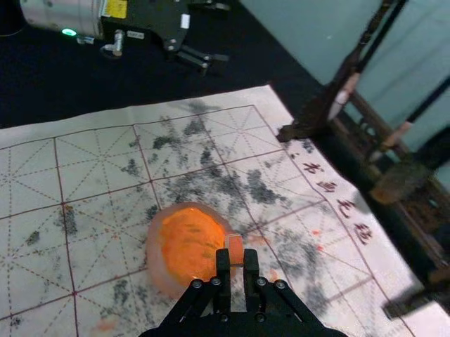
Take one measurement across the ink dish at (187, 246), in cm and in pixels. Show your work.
Actual size ≈ 9.3 cm
Opposite edges: (147, 265), (229, 224)
Size in pixels = √((229 − 147)² + (265 − 224)²) = 92 px
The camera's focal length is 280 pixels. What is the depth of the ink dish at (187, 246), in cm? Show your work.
Distance = focal length × actual size / size in pixels = 280 × 9.3 / 92 = 28.3 cm
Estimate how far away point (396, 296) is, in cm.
29.7
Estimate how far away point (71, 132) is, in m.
0.360
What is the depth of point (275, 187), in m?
0.362
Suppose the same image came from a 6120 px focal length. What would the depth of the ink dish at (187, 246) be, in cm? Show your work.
Distance = focal length × actual size / size in pixels = 6120 × 9.3 / 92 = 618.7 cm
